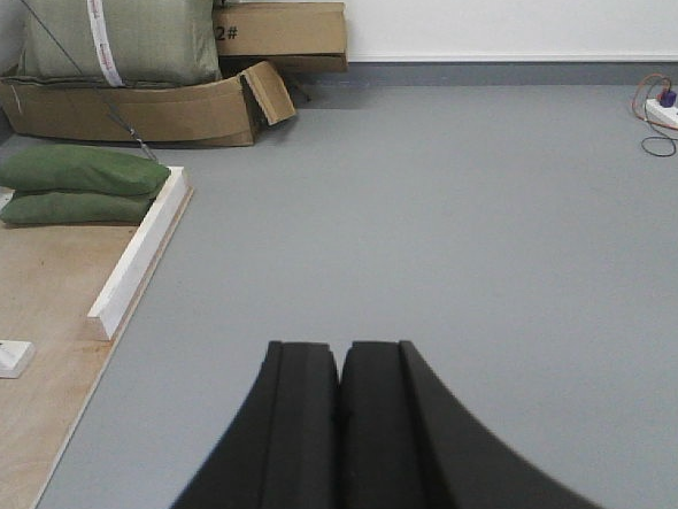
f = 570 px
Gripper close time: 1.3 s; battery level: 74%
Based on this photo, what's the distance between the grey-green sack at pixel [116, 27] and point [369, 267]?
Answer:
approx. 1.14 metres
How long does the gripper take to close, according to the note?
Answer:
1.3 seconds
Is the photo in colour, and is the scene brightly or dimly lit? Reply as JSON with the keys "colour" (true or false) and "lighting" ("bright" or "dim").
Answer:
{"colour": true, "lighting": "bright"}
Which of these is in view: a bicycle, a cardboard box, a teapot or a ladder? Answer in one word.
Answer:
Box
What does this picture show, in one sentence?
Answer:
A dark two-part gripper points out over a mostly empty grey floor, with cardboard boxes, green sacks and a wooden board with a white edge on the left, and some wires by a white object at the far right.
